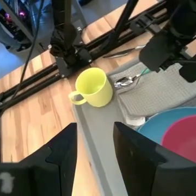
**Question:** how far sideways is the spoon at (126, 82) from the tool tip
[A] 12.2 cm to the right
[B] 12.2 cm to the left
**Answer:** [A] 12.2 cm to the right

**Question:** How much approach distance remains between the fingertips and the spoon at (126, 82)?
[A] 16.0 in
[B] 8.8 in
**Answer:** [A] 16.0 in

